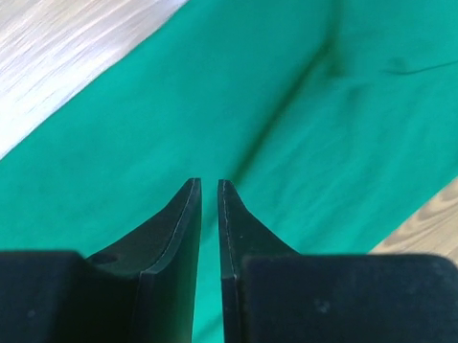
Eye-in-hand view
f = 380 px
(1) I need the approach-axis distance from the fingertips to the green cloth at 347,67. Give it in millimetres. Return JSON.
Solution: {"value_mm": 92}
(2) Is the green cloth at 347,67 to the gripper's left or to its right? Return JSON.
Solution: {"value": "right"}
